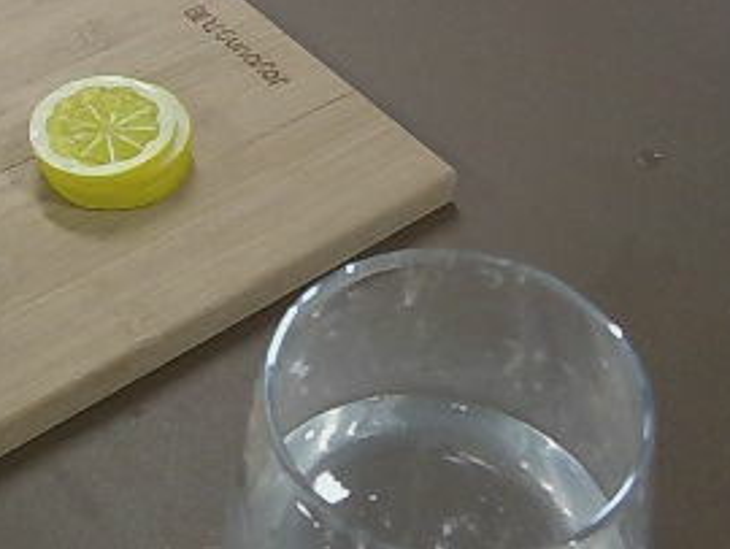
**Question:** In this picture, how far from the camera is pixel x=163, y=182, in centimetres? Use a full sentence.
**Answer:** The estimated depth of pixel x=163, y=182 from the camera is 47.7 centimetres.

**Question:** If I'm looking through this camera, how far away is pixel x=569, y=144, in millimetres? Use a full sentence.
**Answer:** Pixel x=569, y=144 is at a depth of 538 millimetres.

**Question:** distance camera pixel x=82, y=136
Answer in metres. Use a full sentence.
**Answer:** Pixel x=82, y=136 appears at a camera distance of 0.476 metres.

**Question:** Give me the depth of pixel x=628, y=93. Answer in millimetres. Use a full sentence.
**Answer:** The range from the camera to pixel x=628, y=93 is 563 millimetres.

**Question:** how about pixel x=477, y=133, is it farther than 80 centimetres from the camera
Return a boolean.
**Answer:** False

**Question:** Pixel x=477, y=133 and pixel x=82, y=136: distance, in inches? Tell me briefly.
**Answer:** Straight-line distance, pixel x=477, y=133 to pixel x=82, y=136: 6.7 inches.

